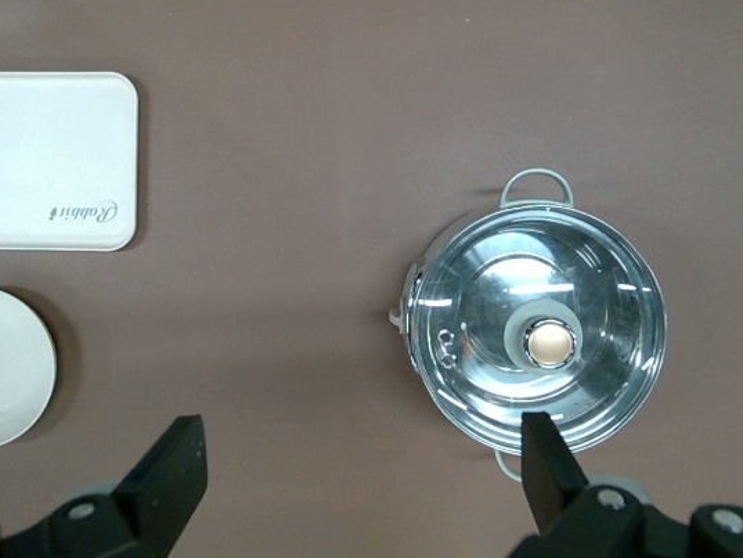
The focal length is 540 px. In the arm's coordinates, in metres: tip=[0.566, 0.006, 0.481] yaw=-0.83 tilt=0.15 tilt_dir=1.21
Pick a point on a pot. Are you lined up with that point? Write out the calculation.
Pot: pixel (531, 309)
Going straight down, the gripper lands at: (410, 291)
Gap right in the picture ≈ 0.112 m
Gap up in the picture ≈ -0.010 m
Picture right, in the arm's axes = (cos(yaw), sin(yaw)) = (cos(-0.83), sin(-0.83)) = (0.675, -0.738)
Picture up, in the arm's axes = (-sin(yaw), cos(yaw)) = (0.738, 0.675)
Move = gap right * picture right + gap up * picture up = 0.112 * (0.675, -0.738) + (-0.010) * (0.738, 0.675) = (0.068, -0.089) m
Target = tip + move = (0.566, 0.006) + (0.068, -0.089) = (0.634, -0.083) m
Distance to move = sqrt(0.068^2 + (-0.089)^2) = 0.112 m
Lined up (within 0.02 m)? 0.112 >= 0.02, so no
